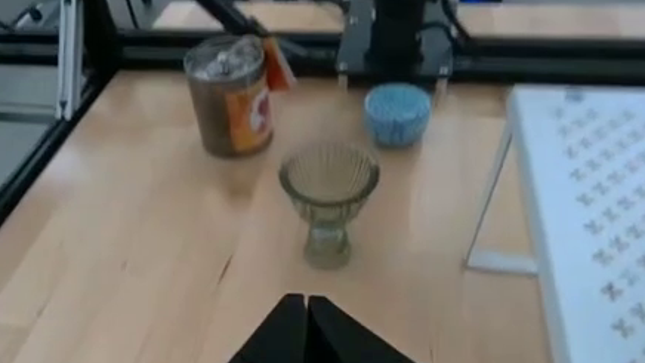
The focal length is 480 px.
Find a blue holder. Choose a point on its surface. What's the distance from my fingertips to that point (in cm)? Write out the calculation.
Where the fingertips would meet: at (311, 318), depth ≈ 10.9 cm
Blue holder: at (395, 101), depth ≈ 45.9 cm
Forward = object depth − fingertip depth = 45.9 − 10.9 = 35.0 cm
Right of the fingertips ≈ 11.5 cm
Down from the fingertips ≈ -14.8 cm
Total distance = √(forward² + right² + down²) = √(35.0² + 11.5² + (-14.8)²) = 39.7 cm
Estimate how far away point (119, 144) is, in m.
0.519
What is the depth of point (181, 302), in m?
0.379
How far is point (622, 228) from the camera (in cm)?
19.6
